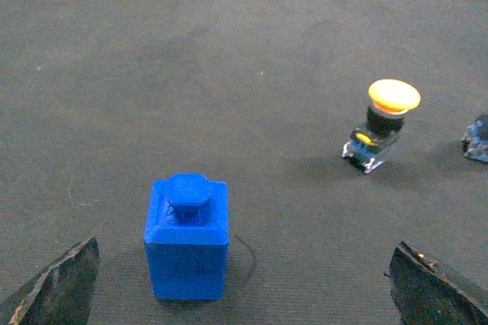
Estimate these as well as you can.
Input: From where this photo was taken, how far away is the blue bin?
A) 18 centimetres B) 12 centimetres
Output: A
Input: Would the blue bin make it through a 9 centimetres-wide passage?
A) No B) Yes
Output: B
